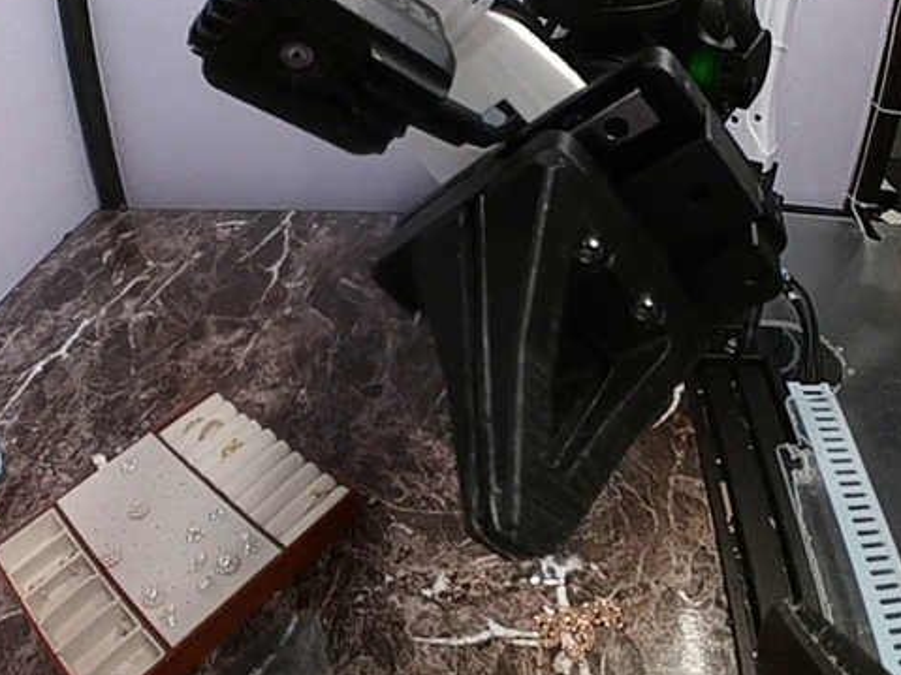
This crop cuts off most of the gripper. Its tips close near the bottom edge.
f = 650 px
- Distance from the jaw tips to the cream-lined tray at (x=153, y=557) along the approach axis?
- about 16.5 centimeters
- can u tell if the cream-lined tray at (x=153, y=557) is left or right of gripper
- left
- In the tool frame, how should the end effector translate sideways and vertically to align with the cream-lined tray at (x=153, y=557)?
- left: 22.6 centimeters, then down: 17.6 centimeters
